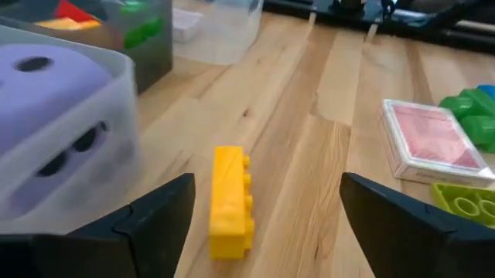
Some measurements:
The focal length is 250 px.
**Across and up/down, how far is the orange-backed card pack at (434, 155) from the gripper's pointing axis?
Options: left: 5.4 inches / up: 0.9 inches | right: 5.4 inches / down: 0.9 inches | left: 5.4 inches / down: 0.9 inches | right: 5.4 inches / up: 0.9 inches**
right: 5.4 inches / down: 0.9 inches

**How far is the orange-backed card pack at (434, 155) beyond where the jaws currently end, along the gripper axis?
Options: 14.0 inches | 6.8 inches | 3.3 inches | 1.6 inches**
3.3 inches

